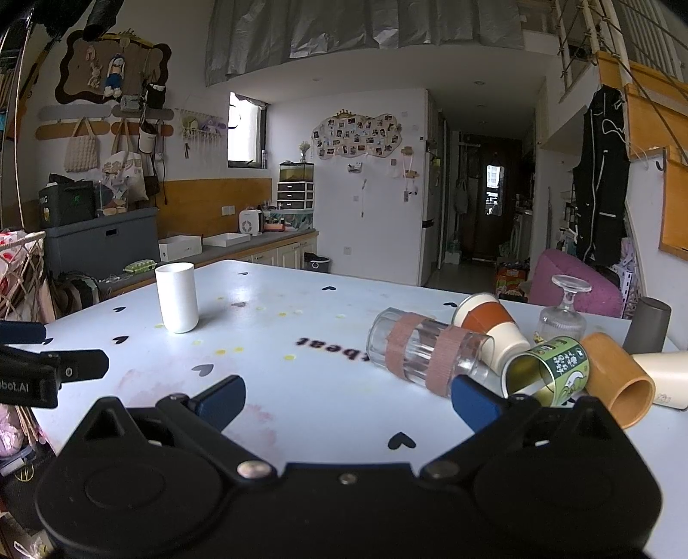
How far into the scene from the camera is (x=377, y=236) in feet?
9.919

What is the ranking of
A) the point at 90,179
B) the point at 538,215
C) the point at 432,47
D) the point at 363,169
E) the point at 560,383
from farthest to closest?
the point at 363,169 → the point at 538,215 → the point at 432,47 → the point at 90,179 → the point at 560,383

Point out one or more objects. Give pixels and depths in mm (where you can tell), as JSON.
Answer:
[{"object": "green can", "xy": [548, 372]}, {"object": "orange-and-white paper cup", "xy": [490, 333]}, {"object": "cream cup", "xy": [664, 379]}, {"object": "grey cup", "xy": [652, 325]}, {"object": "orange cup", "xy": [619, 385], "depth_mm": 228}, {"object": "upside-down stemmed glass", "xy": [563, 312]}]

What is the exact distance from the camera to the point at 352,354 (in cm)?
41.8

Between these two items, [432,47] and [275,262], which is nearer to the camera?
[432,47]

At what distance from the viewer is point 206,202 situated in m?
2.481

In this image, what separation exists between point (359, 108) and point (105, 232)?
2445 millimetres

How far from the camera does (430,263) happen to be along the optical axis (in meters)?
3.423

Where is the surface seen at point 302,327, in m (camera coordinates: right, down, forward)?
(-0.075, 0.046, 0.493)

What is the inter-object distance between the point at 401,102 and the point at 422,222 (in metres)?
1.167

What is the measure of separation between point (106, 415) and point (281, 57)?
2.535 m

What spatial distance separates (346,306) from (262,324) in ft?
0.533

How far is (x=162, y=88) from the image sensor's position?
5.477ft

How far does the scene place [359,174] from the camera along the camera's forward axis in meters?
2.898

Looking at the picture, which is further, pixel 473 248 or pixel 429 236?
pixel 473 248

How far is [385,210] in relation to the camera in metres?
2.911

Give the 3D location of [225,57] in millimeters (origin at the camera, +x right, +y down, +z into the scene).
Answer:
(-1028, -1974, 1919)

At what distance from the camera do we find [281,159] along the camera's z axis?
10.328 feet
